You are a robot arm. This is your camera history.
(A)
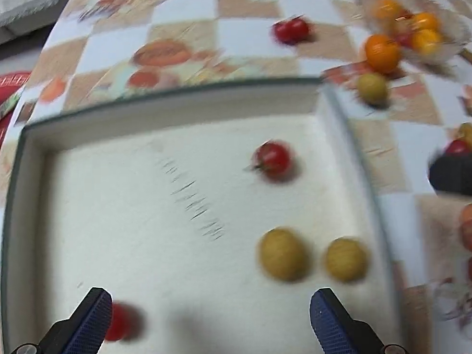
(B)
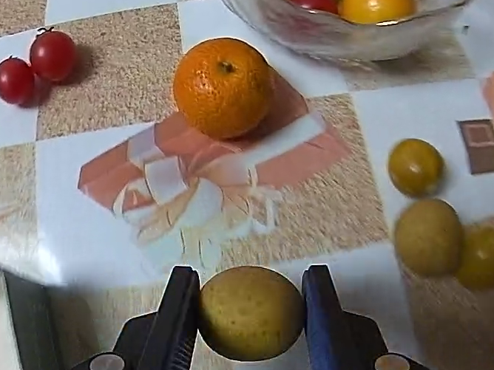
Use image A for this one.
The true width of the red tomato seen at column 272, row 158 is two centimetres.
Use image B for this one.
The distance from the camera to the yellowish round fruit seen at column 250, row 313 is eleven centimetres.
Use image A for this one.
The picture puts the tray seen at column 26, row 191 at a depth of seventeen centimetres.
